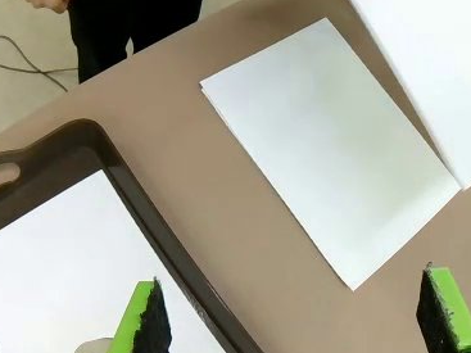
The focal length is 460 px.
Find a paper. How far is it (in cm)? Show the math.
Position in the image: (339, 152)
Endpoints: (263, 50), (406, 241)
Size in pixels = √((406 − 263)² + (241 − 50)²) = 239 px
Physical size ≈ 30.0 cm
Distance from the camera = focal length × physical size ÷ size in pixels = 460 × 30.0 ÷ 239 = 57.7 cm
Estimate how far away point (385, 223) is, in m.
0.542
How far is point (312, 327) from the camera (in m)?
0.481
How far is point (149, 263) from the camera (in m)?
0.462
